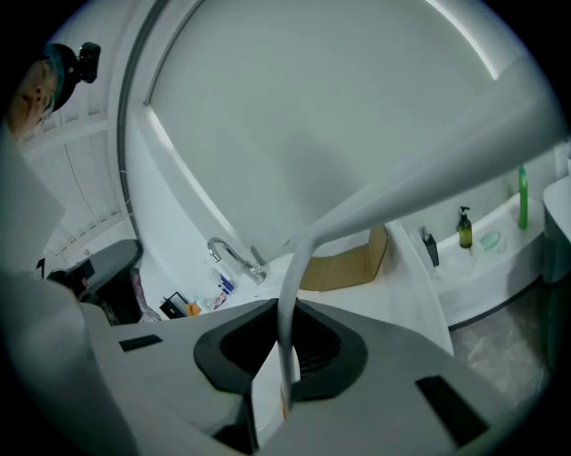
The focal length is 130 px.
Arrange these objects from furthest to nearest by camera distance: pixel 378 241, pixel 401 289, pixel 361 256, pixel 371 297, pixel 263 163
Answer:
pixel 263 163 → pixel 361 256 → pixel 378 241 → pixel 371 297 → pixel 401 289

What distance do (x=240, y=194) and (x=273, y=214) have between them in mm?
221

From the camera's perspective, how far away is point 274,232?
0.73 metres

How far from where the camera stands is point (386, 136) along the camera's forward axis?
1.085 ft

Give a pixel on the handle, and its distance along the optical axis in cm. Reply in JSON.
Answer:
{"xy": [287, 303], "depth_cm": 8.5}

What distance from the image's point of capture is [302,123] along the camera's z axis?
42.2 cm

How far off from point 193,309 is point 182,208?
153.2cm

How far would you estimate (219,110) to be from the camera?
0.51 metres

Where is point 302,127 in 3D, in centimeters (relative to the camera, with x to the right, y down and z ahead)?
(6.5, -37.9, 43.1)

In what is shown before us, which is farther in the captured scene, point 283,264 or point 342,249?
point 283,264

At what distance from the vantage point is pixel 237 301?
22.44 inches

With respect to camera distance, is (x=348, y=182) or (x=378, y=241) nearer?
(x=378, y=241)

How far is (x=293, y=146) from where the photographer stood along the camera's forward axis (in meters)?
0.48

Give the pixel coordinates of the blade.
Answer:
(428,178)

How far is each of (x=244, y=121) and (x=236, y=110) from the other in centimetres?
7.6

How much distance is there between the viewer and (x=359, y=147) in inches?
15.30

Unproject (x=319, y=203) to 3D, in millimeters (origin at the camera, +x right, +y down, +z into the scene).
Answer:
(146, -107, 552)

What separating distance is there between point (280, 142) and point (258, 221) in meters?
0.42

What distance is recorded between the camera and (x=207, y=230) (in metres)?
0.76
